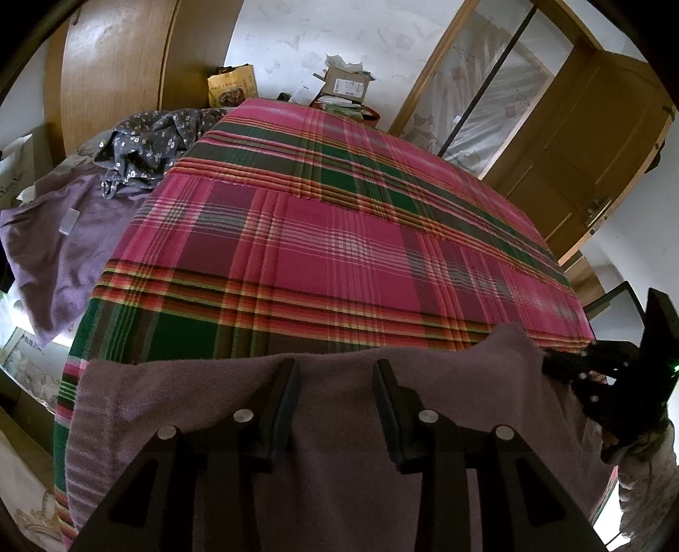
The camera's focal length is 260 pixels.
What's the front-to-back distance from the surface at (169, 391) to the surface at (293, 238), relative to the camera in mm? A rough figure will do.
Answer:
95
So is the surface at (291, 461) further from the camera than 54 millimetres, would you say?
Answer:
Yes
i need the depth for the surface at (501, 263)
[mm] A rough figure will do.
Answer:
295
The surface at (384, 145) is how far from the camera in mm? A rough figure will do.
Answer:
382
